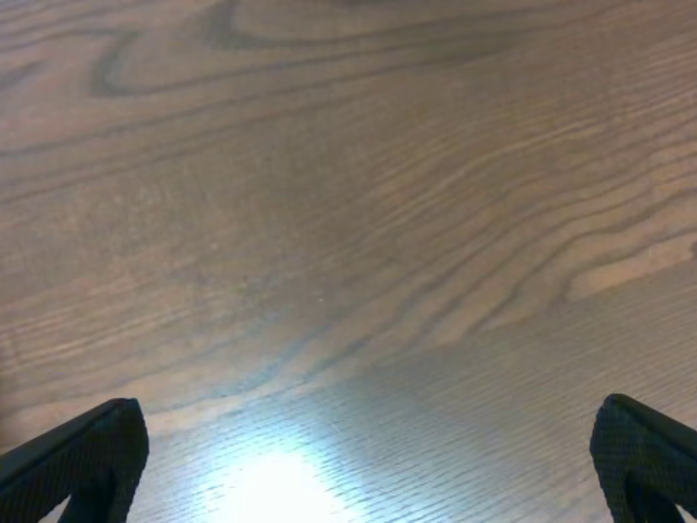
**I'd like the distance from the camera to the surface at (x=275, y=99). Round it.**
0.34 meters or so.

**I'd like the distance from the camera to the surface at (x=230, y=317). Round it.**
0.34 meters or so.

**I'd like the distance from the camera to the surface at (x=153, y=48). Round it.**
0.34 meters or so.

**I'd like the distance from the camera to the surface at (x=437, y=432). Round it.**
0.34 meters or so.

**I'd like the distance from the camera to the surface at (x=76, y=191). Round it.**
0.35 meters or so.

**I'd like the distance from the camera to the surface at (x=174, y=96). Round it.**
0.34 meters or so.

